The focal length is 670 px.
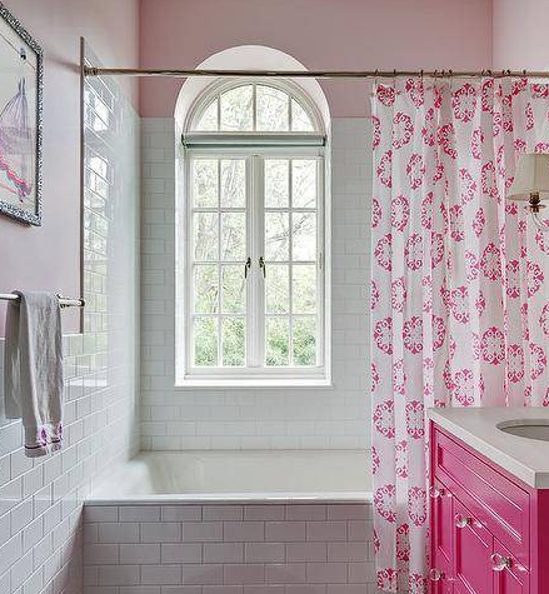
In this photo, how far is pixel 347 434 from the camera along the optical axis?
3.50 metres

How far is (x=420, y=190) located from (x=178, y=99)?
5.52 ft

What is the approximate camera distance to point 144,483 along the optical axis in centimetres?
307

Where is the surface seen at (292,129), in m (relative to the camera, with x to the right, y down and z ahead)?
(0.11, -0.94, 3.85)

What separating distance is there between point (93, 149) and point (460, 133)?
4.72 ft

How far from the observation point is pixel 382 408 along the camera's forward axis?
2.41 metres

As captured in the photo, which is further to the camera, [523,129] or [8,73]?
[523,129]

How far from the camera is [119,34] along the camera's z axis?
3.19m

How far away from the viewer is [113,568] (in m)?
2.49

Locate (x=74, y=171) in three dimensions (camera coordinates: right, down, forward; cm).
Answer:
(-73, -46, 256)

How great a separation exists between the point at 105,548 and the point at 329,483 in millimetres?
1224

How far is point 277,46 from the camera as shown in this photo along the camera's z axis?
3.54m

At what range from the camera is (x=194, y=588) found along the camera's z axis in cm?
247

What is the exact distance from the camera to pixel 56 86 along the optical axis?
93.3 inches

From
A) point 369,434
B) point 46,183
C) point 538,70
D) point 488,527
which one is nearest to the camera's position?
point 488,527

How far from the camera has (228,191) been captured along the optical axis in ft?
12.7

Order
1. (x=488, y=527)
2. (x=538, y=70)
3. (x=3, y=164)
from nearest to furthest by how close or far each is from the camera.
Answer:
(x=488, y=527) → (x=3, y=164) → (x=538, y=70)

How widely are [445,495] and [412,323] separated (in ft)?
2.11

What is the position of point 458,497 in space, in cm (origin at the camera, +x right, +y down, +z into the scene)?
(53, 58, 186)

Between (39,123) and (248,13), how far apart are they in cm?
175

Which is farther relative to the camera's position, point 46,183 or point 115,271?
point 115,271

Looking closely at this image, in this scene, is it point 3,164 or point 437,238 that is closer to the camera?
point 3,164

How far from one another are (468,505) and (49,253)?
1.54 metres
